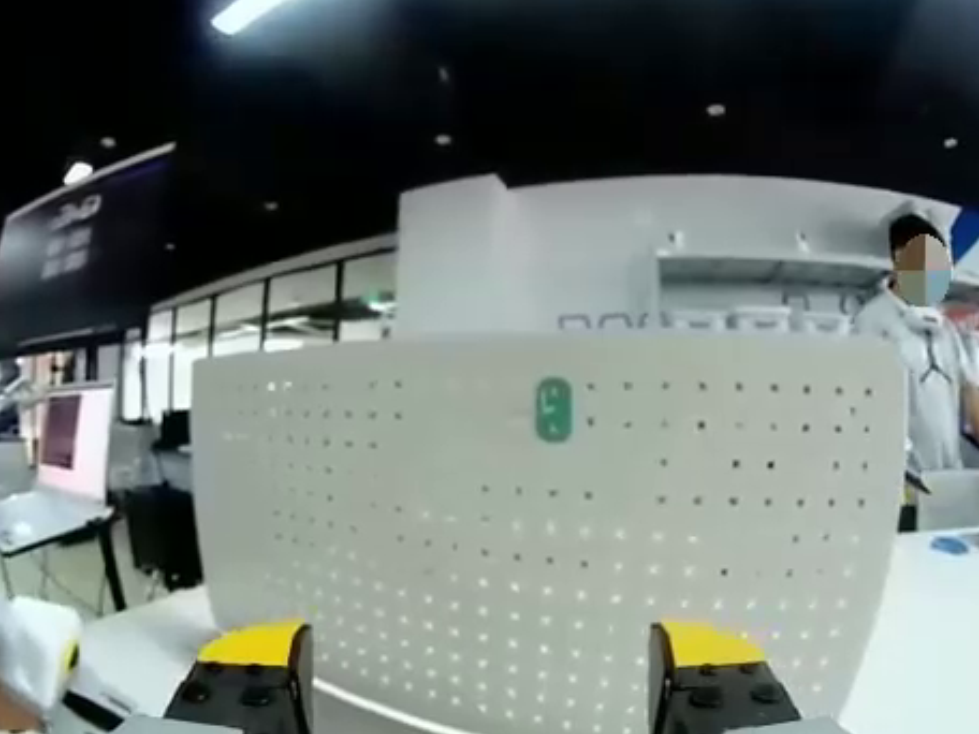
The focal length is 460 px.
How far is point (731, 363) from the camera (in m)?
0.270
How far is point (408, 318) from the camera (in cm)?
295.5
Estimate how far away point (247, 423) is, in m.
0.441
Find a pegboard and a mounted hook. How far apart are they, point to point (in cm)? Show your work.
Pegboard: pixel (645, 529), depth ≈ 29.5 cm
Mounted hook: pixel (550, 408), depth ≈ 31.9 cm
Gap in the image plane ≈ 10.6 cm
Depth gap = 31.9 − 29.5 = 2.4 cm
Distance = √(gap in the image plane² + depth gap²) = √(10.6² + 2.4²) = 10.9 cm
